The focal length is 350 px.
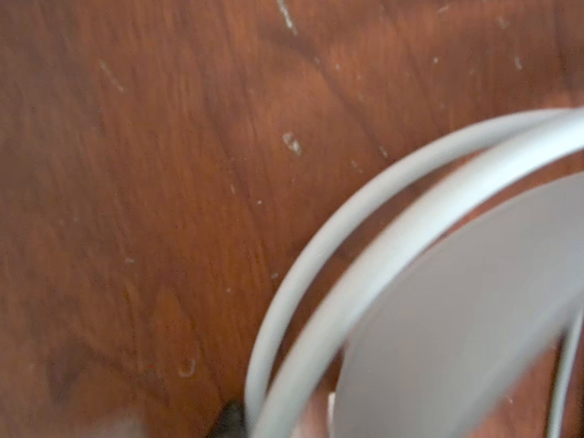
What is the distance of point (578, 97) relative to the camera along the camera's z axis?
0.351 ft

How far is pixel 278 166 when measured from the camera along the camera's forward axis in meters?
0.09

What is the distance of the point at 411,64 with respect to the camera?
0.309 ft

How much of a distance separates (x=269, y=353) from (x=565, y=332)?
0.10 m

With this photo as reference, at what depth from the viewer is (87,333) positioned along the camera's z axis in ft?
0.29

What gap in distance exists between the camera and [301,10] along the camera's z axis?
0.09 meters

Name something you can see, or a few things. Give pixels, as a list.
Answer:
- headband (492, 241)

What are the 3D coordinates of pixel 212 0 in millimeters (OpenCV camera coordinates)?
(-18, -47, 82)

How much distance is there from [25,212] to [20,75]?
27mm

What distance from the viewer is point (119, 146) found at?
0.08 metres

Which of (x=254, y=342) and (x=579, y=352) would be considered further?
(x=579, y=352)

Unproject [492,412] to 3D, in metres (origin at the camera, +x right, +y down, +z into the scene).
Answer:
(0.068, 0.061, 0.118)

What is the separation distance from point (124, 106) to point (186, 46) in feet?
0.06

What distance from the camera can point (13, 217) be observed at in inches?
3.17

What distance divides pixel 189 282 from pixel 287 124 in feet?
0.15

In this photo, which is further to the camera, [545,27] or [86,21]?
[545,27]

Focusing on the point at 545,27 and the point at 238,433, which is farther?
the point at 545,27

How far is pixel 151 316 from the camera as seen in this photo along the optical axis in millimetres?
90
